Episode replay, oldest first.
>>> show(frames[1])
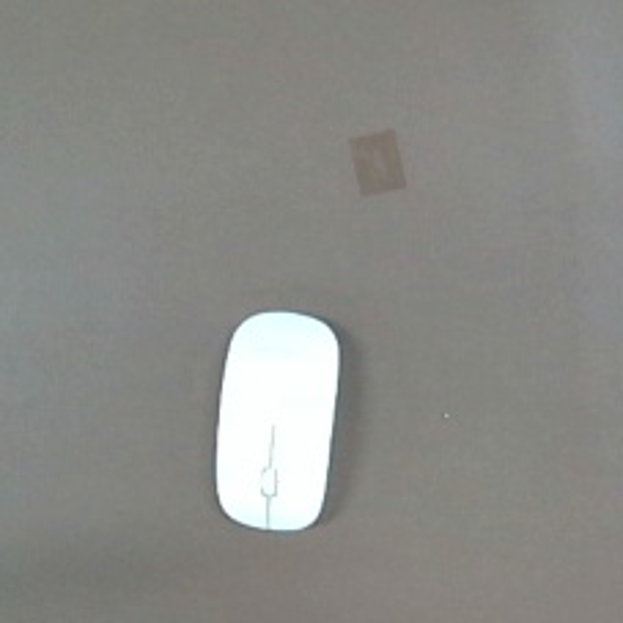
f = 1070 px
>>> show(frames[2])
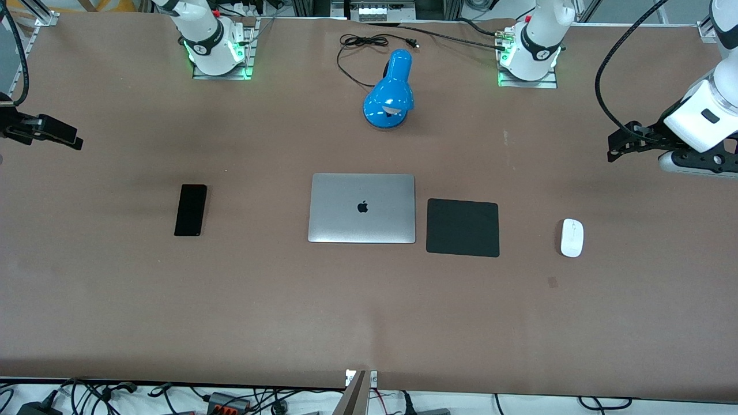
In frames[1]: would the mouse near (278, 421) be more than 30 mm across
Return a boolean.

true

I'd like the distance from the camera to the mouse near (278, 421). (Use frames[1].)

552 mm

